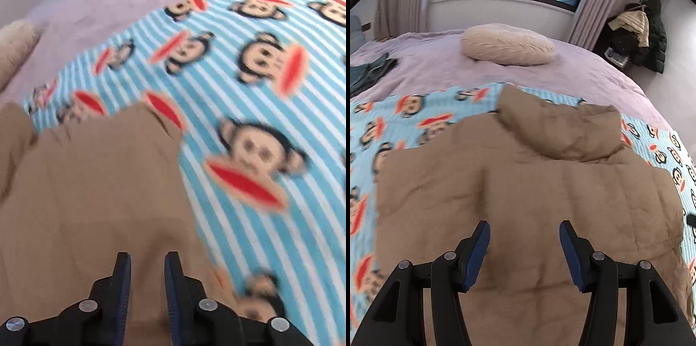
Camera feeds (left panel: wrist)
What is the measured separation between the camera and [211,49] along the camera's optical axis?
0.250m

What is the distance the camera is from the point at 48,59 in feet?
1.415

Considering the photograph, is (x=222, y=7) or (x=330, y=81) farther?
(x=222, y=7)

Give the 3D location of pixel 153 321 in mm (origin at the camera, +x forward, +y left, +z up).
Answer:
(138, 11, -100)

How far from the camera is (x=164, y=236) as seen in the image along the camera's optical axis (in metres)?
0.161

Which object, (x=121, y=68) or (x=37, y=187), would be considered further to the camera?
(x=121, y=68)

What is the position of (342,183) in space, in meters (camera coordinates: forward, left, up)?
(0.146, -0.128, -0.004)

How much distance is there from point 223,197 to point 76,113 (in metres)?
0.226

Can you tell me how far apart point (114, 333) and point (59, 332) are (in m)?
0.018

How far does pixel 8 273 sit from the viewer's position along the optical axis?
0.603 ft

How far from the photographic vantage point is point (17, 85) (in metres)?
0.451

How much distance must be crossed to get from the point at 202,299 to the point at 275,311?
0.100 m

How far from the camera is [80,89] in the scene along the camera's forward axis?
320mm

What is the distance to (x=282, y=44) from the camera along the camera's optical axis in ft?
0.692

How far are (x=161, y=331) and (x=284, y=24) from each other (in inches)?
12.78

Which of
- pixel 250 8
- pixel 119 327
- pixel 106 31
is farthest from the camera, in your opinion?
pixel 106 31

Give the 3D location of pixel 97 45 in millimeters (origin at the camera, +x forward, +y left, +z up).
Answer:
(369, 126, 232)

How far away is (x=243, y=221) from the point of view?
0.583 ft

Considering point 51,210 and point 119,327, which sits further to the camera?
point 51,210

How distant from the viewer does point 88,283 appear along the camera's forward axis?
0.155 m

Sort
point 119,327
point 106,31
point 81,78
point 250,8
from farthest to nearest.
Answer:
point 106,31 → point 81,78 → point 250,8 → point 119,327

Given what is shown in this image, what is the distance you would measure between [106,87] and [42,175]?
0.148m

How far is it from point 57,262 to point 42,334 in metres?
0.125
